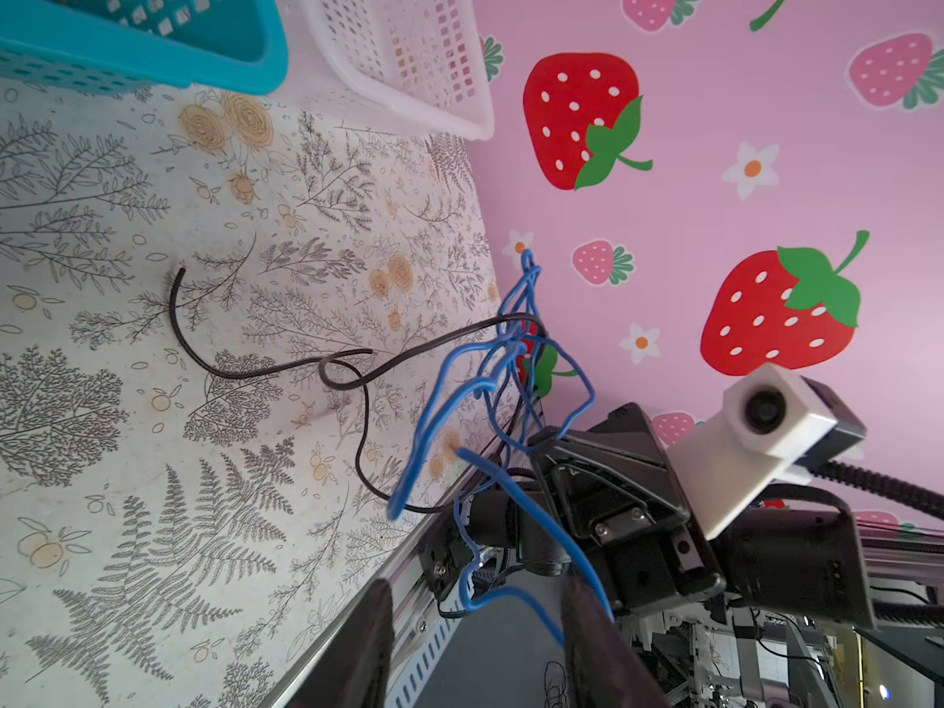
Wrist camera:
### Please report the left/right offset of the blue basket near (109, 48) from the gripper.
A) right by 5.2 inches B) left by 5.2 inches
B) left by 5.2 inches

### How far is the blue basket near (109, 48) displaced vertically from the end effector's aim, in the end effector frame?
A) up by 4.8 inches B) down by 4.8 inches
A) up by 4.8 inches

### How far ahead of your fingertips is the blue basket near (109, 48), counting only the way the gripper faces?
A) 2.6 inches B) 4.7 inches
B) 4.7 inches

